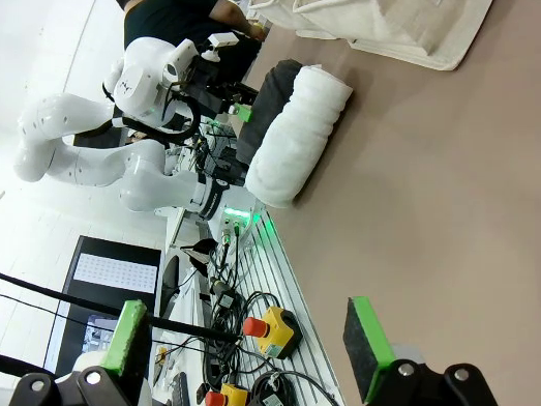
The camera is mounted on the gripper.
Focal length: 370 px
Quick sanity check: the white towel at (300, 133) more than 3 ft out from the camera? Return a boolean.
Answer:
false
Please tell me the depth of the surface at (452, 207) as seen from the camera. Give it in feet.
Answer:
1.0 ft
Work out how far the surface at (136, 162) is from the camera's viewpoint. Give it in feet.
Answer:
3.2 ft
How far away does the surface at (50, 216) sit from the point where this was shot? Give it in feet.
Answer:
12.1 ft
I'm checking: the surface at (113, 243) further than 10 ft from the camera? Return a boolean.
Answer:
false
